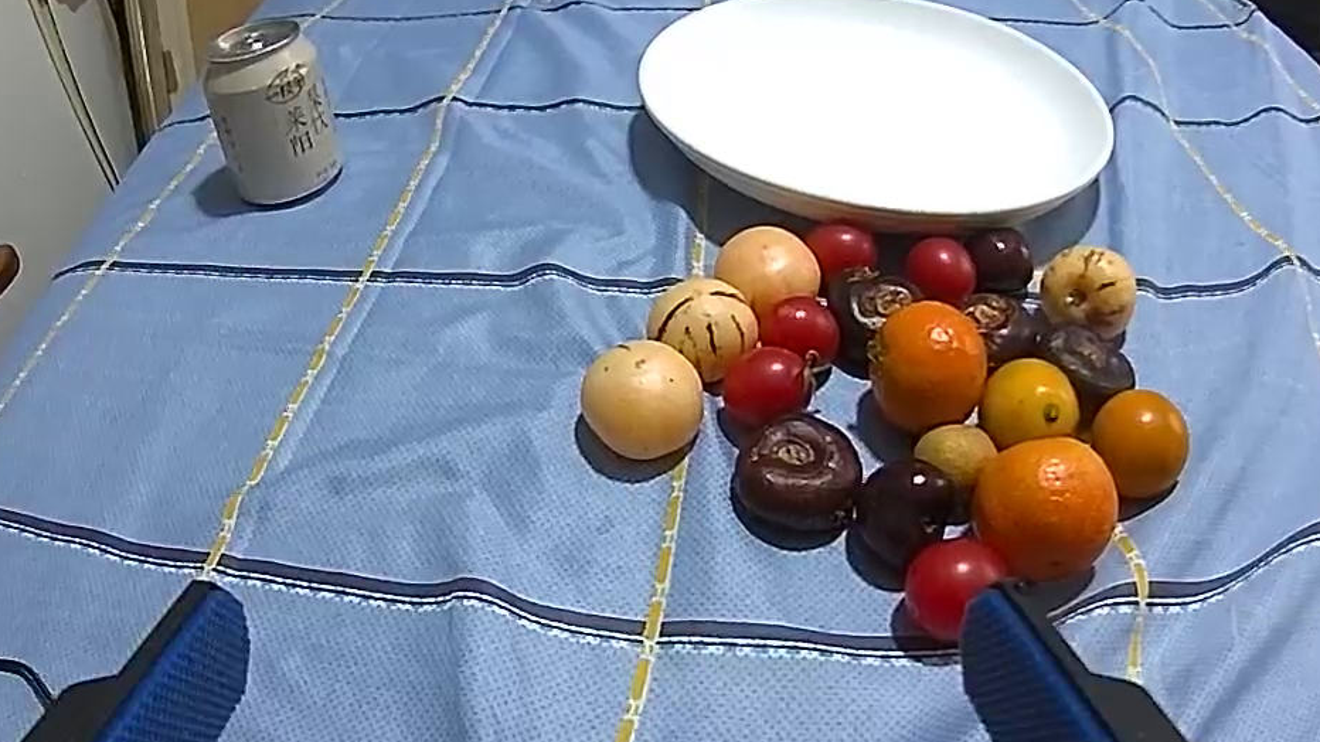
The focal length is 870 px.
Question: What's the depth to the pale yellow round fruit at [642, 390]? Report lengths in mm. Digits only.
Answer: 293

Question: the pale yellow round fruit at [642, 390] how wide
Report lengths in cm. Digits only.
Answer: 4.1

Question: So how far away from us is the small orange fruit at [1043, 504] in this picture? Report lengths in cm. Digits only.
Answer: 22.8

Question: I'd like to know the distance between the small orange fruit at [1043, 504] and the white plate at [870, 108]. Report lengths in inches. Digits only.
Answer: 11.8

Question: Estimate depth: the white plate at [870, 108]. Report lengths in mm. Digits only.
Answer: 466

